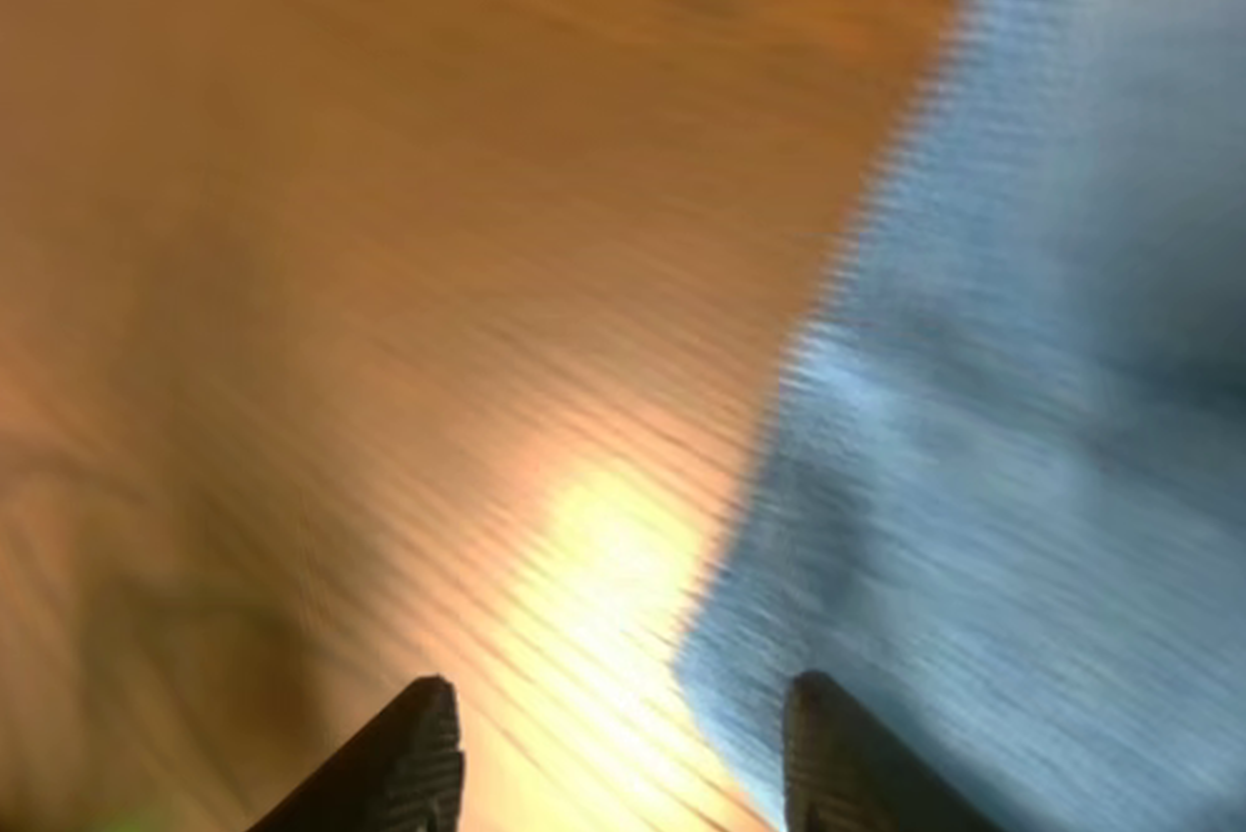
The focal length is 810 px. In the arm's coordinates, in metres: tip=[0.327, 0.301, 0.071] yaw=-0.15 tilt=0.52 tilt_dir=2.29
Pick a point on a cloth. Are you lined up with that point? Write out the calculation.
Cloth: pixel (1077, 538)
Where the gripper would land: (771, 569)
Gap right in the picture ≈ 0.056 m
Gap up in the picture ≈ 0.012 m
Picture right, in the arm's axes = (cos(yaw), sin(yaw)) = (cos(-0.15), sin(-0.15)) = (0.989, -0.149)
Picture up, in the arm's axes = (-sin(yaw), cos(yaw)) = (0.149, 0.989)
Move = gap right · picture right + gap up · picture up = 0.056 · (0.989, -0.149) + 0.012 · (0.149, 0.989) = (0.057, 0.004) m
New position = tip + move = (0.327, 0.301) + (0.057, 0.004) = (0.384, 0.305) m
Length of the move = √(0.057² + 0.004²) = 0.057 m
Lined up (within 0.02 m)? 0.057 ≥ 0.02, so no
